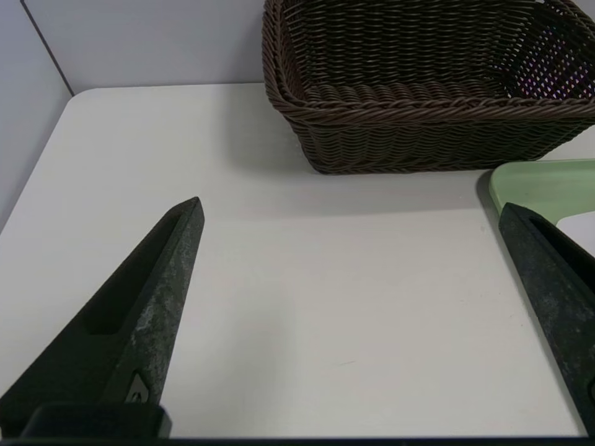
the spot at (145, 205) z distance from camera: 36.5 centimeters
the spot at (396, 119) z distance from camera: 28.6 centimeters
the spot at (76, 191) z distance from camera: 37.9 centimeters
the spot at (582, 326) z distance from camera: 8.0 centimeters
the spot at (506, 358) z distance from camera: 26.6 centimeters
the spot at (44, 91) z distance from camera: 43.2 centimeters
